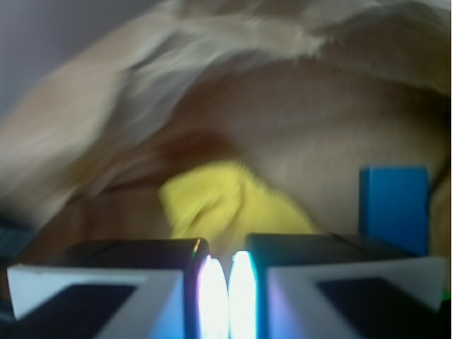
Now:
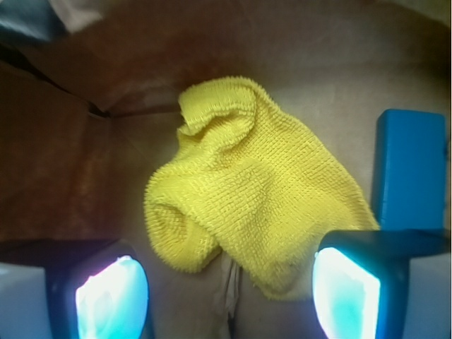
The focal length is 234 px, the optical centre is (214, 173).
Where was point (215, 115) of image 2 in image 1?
[205, 205]
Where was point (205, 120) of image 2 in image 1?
[196, 211]
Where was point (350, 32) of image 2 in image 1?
[325, 87]
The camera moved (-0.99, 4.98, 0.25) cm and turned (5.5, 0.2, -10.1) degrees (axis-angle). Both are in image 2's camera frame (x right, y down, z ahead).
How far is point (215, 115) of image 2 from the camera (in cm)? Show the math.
In image 1: (205, 205)
Lens distortion: small
Without the rotation = (205, 205) rotated by (-5.5, -0.2, 10.1) degrees = (196, 226)
Parallax in y = 226 - 115 = 111 px
Pixels from centre = 226 - 173 = 53 px
Depth = (focal length * move down - pixels from centre * move ahead) / parallax = (234 * 4.98 - 53 * 0.25) / 111 = (1165.32 - 13.25) / 111 = 1152.07 / 111 = 10.4 cm
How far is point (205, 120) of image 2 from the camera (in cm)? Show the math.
In image 1: (196, 211)
Lens distortion: small
Without the rotation = (196, 211) rotated by (-5.5, -0.2, 10.1) degrees = (186, 230)
Parallax in y = 230 - 120 = 110 px
Pixels from centre = 230 - 173 = 57 px
Depth = (focal length * move down - pixels from centre * move ahead) / parallax = (234 * 4.98 - 57 * 0.25) / 110 = (1165.32 - 14.25) / 110 = 1151.07 / 110 = 10.5 cm
